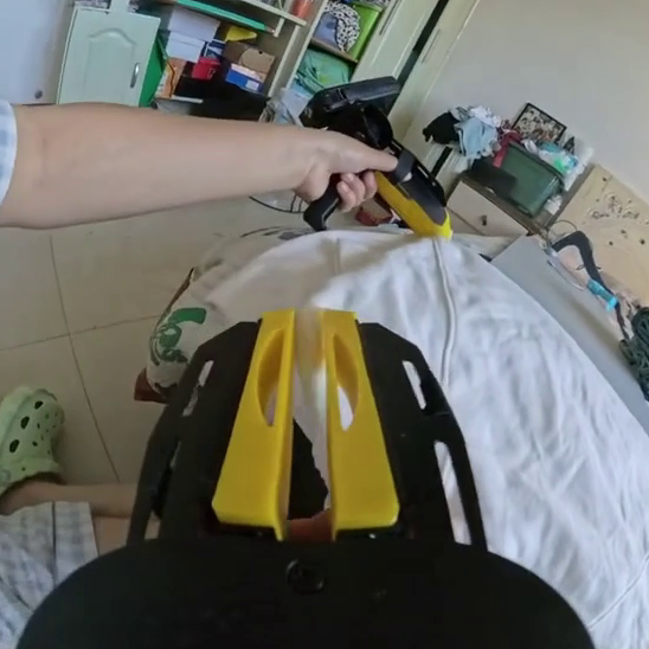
| 3D dist the surface at <534, 232> to the surface at <509, 229> | 0.5 feet |
| the surface at <403, 123> distance to camera | 8.0 feet |
| depth of the surface at <565, 124> | 5.9 feet |
| the surface at <409, 110> depth value | 7.8 feet |
| range to the surface at <534, 232> | 5.5 feet |
| the surface at <509, 229> depth | 5.8 feet |
